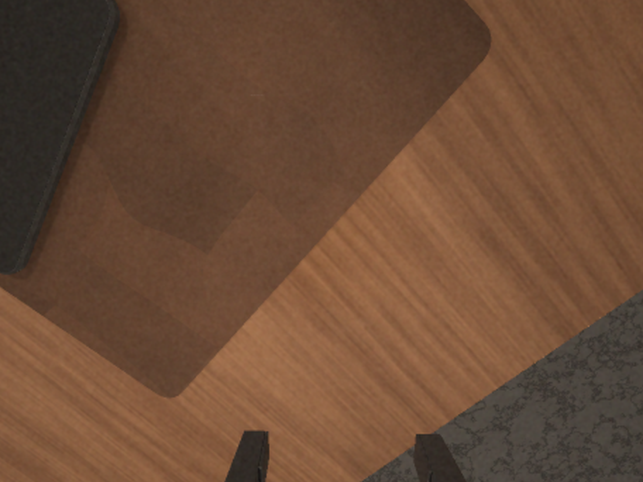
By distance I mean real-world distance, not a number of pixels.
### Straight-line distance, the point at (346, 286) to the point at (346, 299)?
0.8 centimeters

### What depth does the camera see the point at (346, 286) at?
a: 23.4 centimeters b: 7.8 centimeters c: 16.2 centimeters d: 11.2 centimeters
a

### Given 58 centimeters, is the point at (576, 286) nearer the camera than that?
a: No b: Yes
b

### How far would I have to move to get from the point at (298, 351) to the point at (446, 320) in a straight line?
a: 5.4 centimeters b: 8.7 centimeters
b

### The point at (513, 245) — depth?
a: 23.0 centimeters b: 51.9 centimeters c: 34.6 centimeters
a

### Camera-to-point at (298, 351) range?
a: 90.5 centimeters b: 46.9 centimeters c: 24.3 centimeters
c

